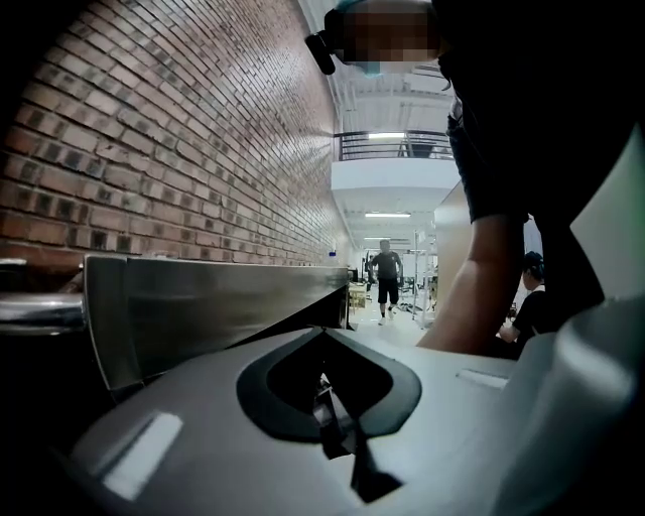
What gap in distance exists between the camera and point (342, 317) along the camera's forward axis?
736 millimetres

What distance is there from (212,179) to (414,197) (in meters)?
3.249

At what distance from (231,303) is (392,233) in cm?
484.1

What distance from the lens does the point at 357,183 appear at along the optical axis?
2.575 metres

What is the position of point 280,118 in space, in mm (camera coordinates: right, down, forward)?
(-336, -1114, 954)

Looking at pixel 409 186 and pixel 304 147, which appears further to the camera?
pixel 409 186

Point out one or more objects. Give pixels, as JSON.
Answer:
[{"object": "person", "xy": [388, 277]}, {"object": "brick wall", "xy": [152, 152]}]

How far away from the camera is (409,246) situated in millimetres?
4249

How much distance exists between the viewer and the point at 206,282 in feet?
0.334

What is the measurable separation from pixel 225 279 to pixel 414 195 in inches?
130.48

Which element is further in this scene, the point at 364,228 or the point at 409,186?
the point at 364,228

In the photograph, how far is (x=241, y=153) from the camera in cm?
65.8

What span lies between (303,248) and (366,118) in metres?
4.458

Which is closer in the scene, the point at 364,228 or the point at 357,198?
the point at 357,198

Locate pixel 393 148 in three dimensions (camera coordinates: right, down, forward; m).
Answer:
(1.508, -2.297, 2.669)

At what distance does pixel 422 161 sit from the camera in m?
2.265

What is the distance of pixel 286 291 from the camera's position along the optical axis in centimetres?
21.4

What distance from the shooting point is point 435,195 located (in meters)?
2.428
